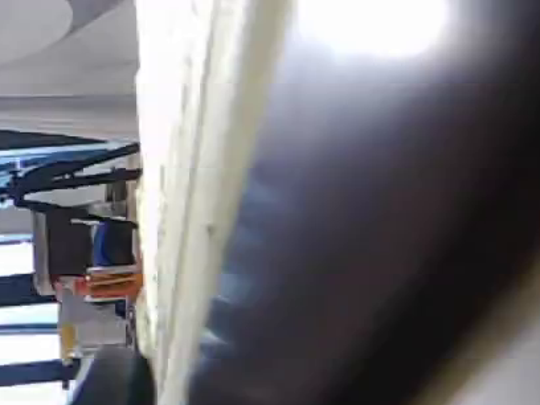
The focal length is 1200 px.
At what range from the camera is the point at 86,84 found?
2.954 m

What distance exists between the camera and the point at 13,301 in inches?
189.82

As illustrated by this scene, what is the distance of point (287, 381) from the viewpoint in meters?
0.073

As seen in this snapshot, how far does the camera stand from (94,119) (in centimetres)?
312.5

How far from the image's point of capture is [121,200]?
11.250 feet

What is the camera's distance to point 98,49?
276.3 centimetres

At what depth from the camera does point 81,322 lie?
3648 mm
